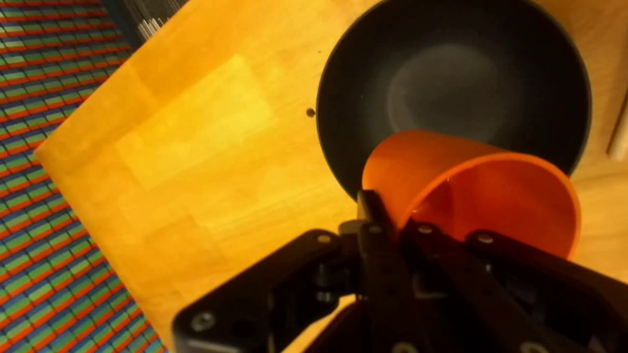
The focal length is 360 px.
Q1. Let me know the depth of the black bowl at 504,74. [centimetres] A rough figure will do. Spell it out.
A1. Twenty-six centimetres

